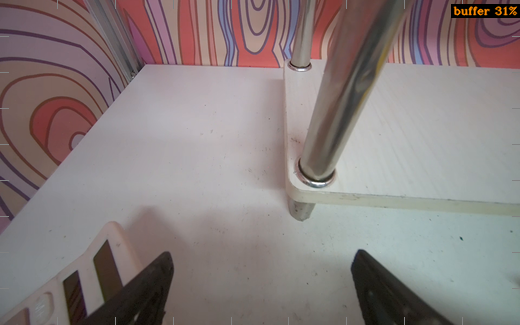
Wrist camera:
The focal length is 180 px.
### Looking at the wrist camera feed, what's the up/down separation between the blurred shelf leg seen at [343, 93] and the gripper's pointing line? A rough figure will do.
76 mm up.

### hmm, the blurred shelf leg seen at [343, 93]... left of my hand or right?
Right.

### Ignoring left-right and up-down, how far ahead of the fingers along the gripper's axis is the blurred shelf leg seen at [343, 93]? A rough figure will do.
26 mm.

